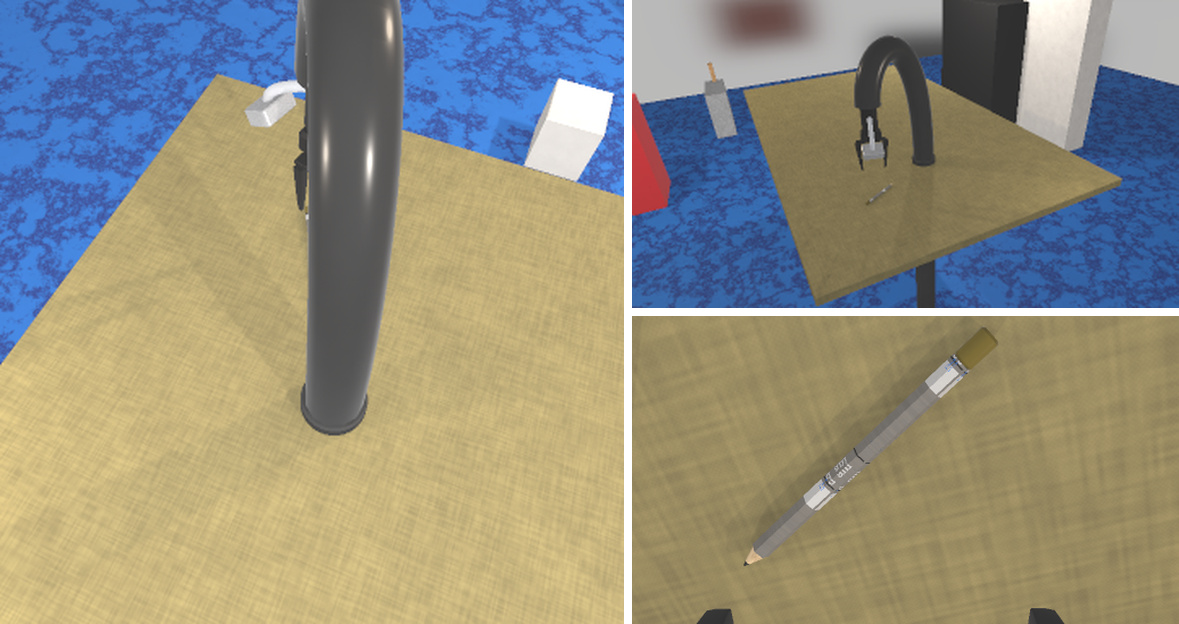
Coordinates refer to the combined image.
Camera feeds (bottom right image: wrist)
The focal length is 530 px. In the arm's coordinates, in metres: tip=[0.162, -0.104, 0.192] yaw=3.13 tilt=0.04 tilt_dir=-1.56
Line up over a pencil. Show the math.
Pencil: pixel (875, 442)
Going straight down, the gripper lands at: (886, 450)
Error right in the picture ≈ -0.004 m
Error up in the picture ≈ 0.007 m
Picture right, in the arm's axes = (cos(yaw), sin(yaw)) = (cos(3.13), sin(3.13)) = (-1.000, 0.012)
Picture up, in the arm's axes = (-sin(yaw), cos(yaw)) = (-0.012, -1.000)
Move = error right × picture right + error up × picture up = -0.004 × (-1.000, 0.012) + 0.007 × (-0.012, -1.000) = (0.004, -0.007) m
Goal = tip + move = (0.162, -0.104) + (0.004, -0.007) = (0.166, -0.111) m
Distance to move = √(0.004² + (-0.007)²) = 0.008 m
Lined up to begin with (within 0.02 m)? 0.008 < 0.02, so yes
